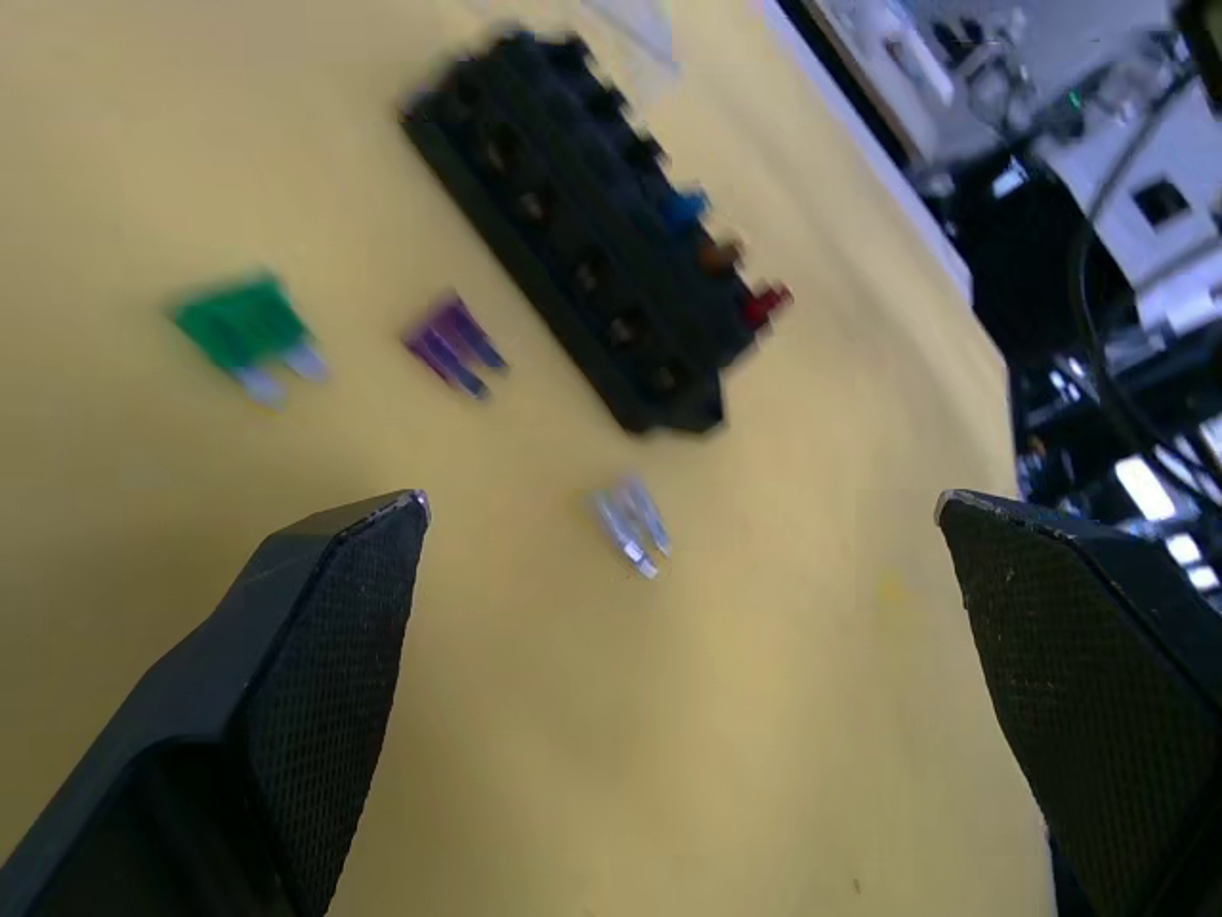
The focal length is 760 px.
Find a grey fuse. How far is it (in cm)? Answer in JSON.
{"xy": [634, 524], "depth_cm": 16.3}
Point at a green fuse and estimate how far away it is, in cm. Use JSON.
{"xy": [243, 329], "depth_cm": 11.7}
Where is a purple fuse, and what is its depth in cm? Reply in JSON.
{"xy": [455, 341], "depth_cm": 15.2}
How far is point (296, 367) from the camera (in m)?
0.123
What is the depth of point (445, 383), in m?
0.148
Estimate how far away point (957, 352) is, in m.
0.425
